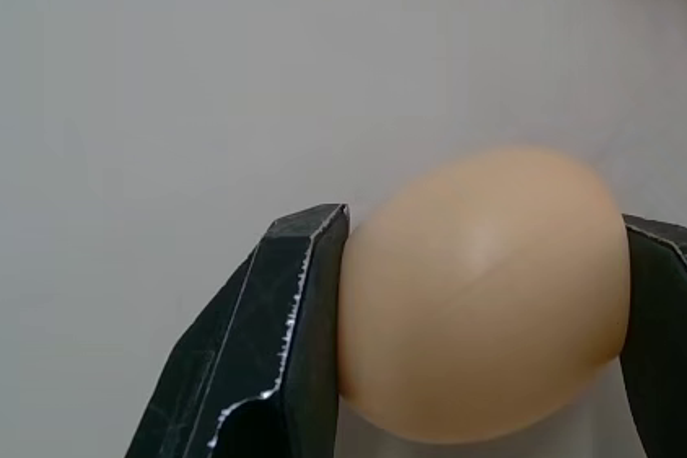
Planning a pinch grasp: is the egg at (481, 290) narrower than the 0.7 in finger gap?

No

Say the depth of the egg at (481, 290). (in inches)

3.0 in

